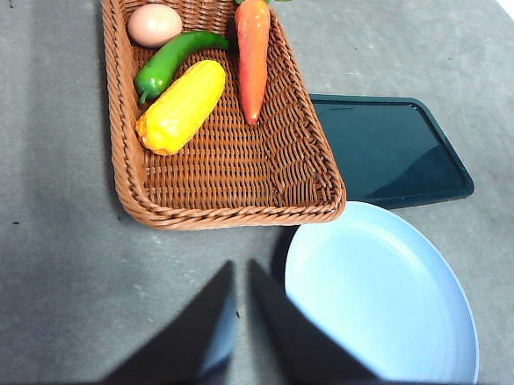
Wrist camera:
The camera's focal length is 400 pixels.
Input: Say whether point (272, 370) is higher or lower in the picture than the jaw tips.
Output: Lower
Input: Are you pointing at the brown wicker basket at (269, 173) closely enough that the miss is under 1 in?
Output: Nope
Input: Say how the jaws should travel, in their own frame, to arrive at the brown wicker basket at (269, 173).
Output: 1.0 in right, then 2.7 in down, then 10.7 in forward
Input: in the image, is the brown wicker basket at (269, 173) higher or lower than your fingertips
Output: Higher
